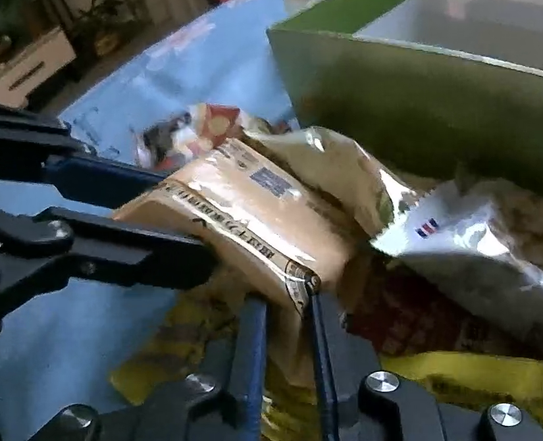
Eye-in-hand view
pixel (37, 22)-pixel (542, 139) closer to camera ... pixel (542, 139)
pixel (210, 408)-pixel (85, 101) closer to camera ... pixel (210, 408)
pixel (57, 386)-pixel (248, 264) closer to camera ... pixel (248, 264)
